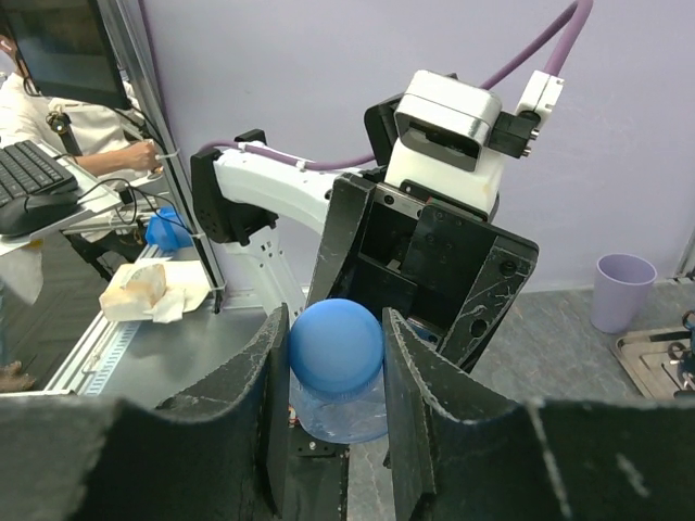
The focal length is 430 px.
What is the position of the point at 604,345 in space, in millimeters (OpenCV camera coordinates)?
(456, 149, 741)

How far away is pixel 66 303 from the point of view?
239.9 cm

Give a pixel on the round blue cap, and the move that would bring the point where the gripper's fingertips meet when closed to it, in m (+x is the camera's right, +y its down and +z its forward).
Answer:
(335, 345), offset (-0.001, 0.006, -0.015)

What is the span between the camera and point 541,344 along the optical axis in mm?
760

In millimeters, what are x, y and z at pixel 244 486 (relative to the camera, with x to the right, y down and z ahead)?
(-17, 39, 72)

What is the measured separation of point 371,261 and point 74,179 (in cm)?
58.9

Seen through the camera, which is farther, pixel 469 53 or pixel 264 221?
pixel 469 53

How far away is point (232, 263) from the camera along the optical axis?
93.1 cm

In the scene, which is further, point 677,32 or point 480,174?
point 677,32

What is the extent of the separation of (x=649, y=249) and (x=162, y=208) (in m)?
1.155

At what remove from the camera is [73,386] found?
2.654 ft

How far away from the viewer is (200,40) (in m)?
0.676

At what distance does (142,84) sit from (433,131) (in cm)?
66.9

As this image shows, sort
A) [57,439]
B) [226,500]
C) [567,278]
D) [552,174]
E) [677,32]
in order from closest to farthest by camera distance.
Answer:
[57,439], [226,500], [677,32], [552,174], [567,278]

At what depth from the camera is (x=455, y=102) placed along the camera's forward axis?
180mm

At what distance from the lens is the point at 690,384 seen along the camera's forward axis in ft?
2.169

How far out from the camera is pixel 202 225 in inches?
21.03

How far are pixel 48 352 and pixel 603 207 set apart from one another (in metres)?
2.415
